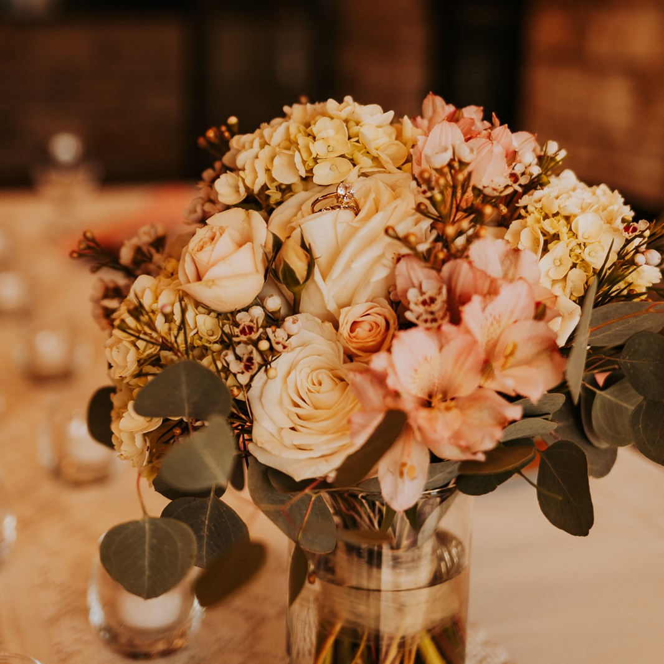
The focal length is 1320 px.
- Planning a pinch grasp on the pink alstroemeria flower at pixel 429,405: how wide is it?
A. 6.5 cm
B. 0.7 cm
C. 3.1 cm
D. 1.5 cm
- A. 6.5 cm
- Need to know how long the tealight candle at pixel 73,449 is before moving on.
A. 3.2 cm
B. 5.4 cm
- B. 5.4 cm
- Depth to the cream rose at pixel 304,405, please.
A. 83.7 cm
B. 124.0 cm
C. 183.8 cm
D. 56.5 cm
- D. 56.5 cm
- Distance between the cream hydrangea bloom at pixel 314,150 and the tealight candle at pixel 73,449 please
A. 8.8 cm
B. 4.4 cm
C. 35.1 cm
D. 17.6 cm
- C. 35.1 cm
